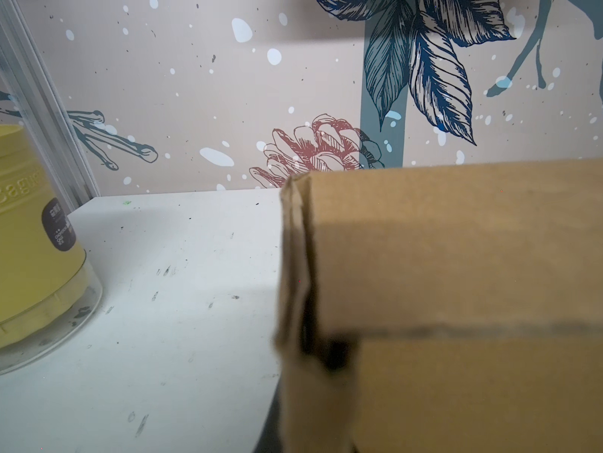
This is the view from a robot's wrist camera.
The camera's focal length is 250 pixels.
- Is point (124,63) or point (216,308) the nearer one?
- Point (216,308).
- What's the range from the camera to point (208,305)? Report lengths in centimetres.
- ~24.7 centimeters.
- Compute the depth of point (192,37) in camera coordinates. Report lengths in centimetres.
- ~40.9 centimeters.
